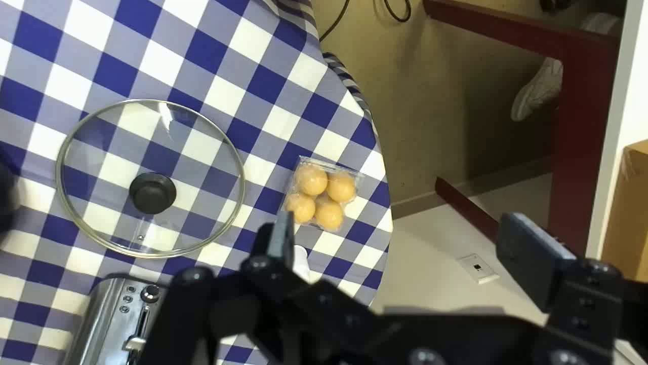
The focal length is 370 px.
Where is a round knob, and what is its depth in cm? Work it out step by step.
Pixel: (152, 190)
Opposite edges: (152, 173), (152, 213)
Size in pixels = 213 - 173 = 40 px
Real size ≈ 5.5 cm
Depth = focal length · real size / size in pixels = 370 · 5.5 / 40 = 50.9 cm
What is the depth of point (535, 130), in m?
1.58
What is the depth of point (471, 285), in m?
1.09
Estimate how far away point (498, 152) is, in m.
1.58
